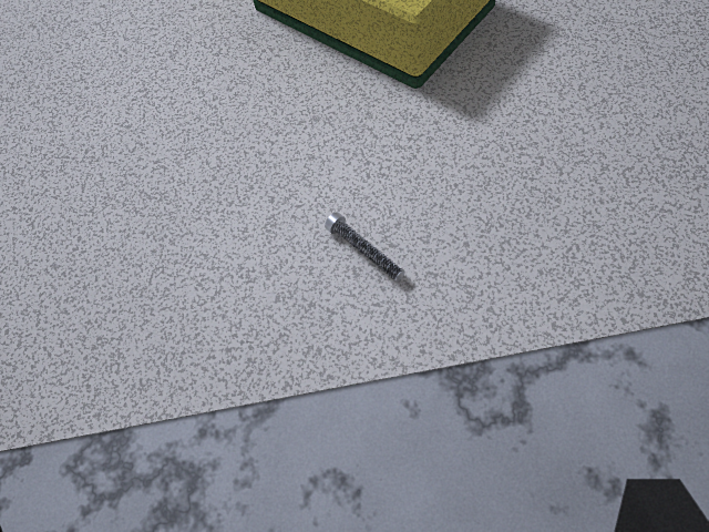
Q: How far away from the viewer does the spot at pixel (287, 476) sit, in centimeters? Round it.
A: ~17 centimeters
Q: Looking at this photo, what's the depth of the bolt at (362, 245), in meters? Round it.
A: ~0.20 meters
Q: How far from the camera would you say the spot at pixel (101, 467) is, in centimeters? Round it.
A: ~18 centimeters
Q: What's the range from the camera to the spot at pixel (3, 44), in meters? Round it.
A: ~0.28 meters
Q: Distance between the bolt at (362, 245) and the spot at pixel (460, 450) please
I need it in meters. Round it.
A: ~0.08 meters
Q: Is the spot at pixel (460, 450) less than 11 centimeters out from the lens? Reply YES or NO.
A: NO
